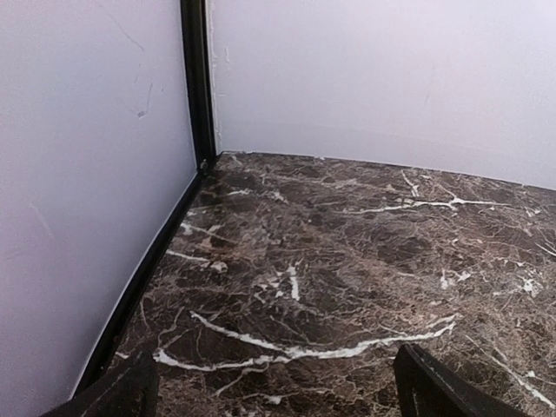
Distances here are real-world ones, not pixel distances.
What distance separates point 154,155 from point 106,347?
22.9 cm

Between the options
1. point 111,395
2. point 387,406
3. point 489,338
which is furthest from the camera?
point 489,338

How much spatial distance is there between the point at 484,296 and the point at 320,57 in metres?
0.373

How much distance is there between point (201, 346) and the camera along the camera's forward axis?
20.7 centimetres

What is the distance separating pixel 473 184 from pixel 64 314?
547mm

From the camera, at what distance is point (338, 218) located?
33.3 centimetres

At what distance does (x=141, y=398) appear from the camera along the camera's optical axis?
0.248ft

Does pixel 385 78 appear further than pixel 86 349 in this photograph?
Yes

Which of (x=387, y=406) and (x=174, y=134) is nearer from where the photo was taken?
(x=387, y=406)

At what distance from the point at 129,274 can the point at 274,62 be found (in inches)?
13.80

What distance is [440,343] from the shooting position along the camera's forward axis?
0.200 metres

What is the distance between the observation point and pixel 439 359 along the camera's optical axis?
0.189 meters

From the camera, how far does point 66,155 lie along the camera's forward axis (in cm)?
19.8

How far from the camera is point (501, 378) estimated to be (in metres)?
0.163

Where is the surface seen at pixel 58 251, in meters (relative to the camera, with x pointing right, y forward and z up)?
(-0.167, 0.193, -0.033)

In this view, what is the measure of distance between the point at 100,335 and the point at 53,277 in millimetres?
84

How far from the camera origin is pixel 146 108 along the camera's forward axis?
0.315 m

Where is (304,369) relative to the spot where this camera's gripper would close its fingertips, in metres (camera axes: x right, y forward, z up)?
(0.022, 0.100, -0.061)

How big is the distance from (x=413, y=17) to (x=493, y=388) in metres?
0.450

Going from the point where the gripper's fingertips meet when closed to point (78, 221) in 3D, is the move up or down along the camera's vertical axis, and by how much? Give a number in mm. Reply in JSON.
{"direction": "up", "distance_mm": 44}

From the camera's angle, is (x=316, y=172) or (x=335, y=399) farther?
(x=316, y=172)

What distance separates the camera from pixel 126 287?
0.285 m

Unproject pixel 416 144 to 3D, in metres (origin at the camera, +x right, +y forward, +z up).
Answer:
(0.240, 0.443, 0.107)

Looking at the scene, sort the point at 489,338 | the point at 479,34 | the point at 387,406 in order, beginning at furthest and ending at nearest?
1. the point at 479,34
2. the point at 489,338
3. the point at 387,406

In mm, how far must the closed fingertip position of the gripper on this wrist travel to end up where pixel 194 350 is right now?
137

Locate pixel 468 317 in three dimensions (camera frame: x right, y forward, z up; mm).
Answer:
(179, 216, -97)

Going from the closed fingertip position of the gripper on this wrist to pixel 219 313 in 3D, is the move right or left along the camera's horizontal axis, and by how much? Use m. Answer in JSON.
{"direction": "left", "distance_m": 0.044}
